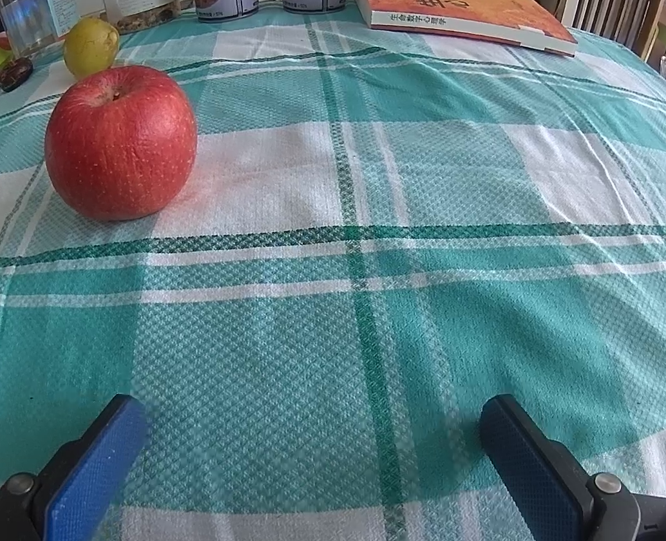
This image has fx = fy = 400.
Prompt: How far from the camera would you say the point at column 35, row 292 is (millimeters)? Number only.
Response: 130

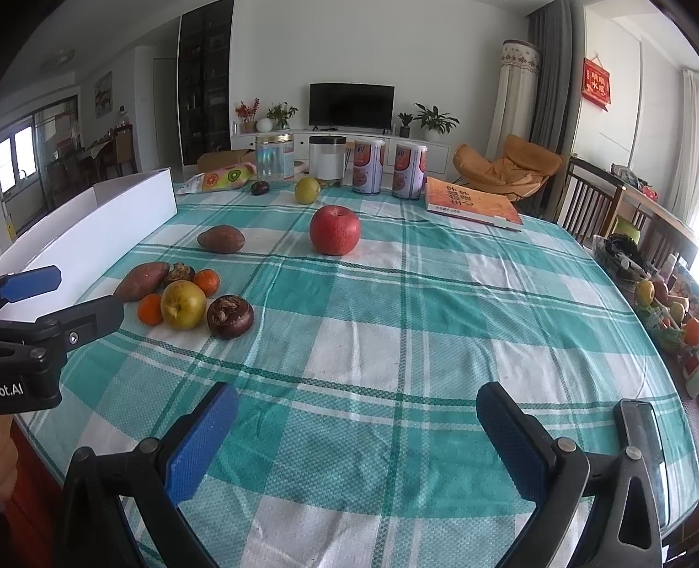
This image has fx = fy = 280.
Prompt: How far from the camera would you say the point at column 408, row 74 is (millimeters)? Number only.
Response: 2212

